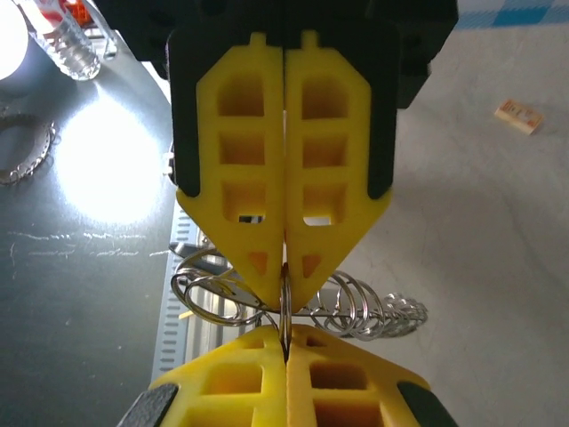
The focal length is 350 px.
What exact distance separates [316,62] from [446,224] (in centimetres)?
47.1

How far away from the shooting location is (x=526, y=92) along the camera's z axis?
559mm

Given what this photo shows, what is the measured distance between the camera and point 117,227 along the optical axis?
528 mm

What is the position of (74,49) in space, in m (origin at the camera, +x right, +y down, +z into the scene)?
(-0.353, -0.283, 0.592)

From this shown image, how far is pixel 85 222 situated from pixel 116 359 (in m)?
0.213

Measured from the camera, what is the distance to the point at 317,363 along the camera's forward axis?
0.234 feet

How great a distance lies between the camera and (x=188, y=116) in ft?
0.256

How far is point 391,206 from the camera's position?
1.656ft

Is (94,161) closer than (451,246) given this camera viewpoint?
No

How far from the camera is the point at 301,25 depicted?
76 mm

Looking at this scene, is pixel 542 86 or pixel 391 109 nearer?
pixel 391 109

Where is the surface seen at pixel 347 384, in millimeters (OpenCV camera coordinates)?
(14, 36, 73)

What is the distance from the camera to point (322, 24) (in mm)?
76

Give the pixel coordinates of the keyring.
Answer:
(356, 307)

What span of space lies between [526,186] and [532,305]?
0.562ft

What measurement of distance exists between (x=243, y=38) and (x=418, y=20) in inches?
2.22

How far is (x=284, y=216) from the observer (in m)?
0.082

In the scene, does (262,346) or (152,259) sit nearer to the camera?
(262,346)
